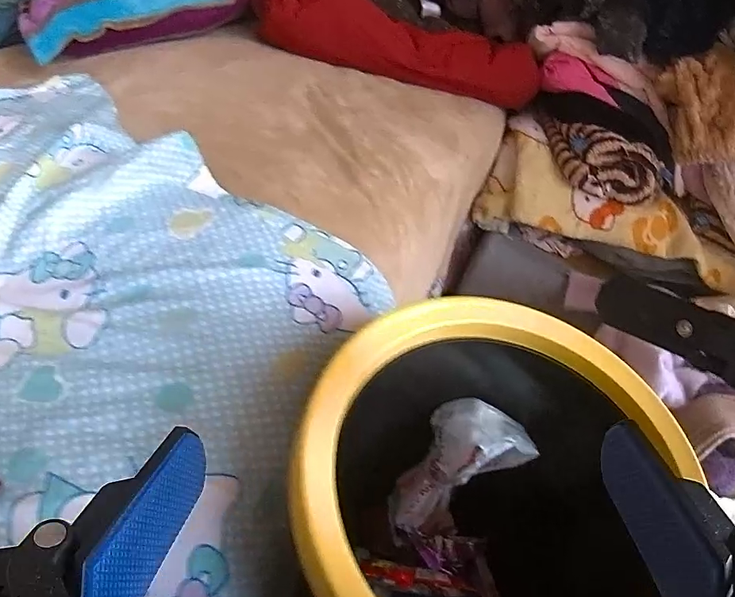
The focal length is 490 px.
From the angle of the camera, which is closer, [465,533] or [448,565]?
[448,565]

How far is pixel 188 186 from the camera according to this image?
37.5cm

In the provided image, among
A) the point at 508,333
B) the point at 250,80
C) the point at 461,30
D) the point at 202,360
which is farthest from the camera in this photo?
the point at 461,30

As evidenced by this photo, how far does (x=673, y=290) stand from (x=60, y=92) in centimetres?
100.6

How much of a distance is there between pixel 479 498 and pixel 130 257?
1.169 feet

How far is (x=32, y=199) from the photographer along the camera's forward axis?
1.022 feet

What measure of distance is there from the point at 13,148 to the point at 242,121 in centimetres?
25.5

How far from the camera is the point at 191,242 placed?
0.324m

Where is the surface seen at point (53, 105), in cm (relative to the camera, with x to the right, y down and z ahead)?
(-37.1, -22.5, 45.4)

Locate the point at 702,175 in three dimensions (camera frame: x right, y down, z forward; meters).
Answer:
(0.586, -0.219, 0.696)

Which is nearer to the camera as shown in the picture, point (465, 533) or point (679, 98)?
point (465, 533)

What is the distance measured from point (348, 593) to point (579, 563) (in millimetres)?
265

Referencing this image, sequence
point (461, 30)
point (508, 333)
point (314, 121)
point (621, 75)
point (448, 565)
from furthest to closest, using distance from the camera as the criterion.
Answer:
point (461, 30), point (621, 75), point (314, 121), point (448, 565), point (508, 333)

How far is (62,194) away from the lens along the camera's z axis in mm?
308

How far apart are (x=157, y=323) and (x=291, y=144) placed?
0.284 metres

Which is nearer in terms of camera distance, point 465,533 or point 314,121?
point 465,533

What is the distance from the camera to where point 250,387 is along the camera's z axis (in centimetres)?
26.7

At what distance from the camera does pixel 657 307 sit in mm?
142

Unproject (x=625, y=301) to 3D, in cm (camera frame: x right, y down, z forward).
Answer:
(9.0, 0.1, 15.4)

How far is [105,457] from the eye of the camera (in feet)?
0.681

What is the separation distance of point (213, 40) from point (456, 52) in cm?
41.0

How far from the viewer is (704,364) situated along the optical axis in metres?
0.122

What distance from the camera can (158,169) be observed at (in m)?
0.354
